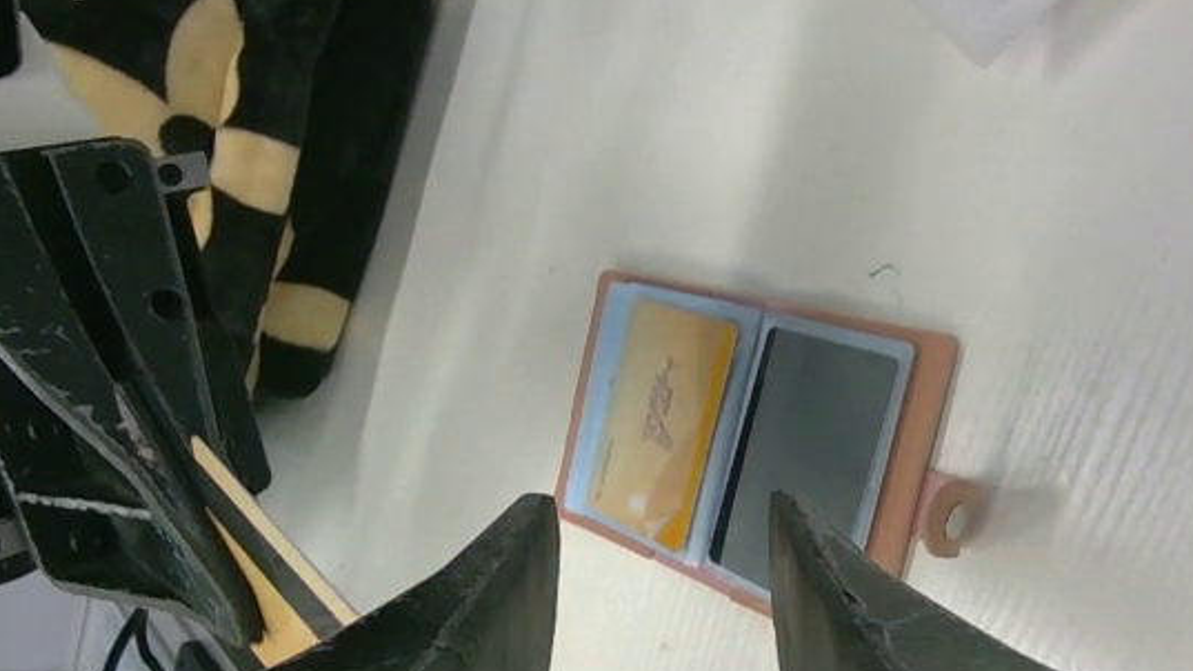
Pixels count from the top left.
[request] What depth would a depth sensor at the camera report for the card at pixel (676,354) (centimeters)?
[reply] Roughly 36.1 cm.
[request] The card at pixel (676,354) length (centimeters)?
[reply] around 8.6 cm
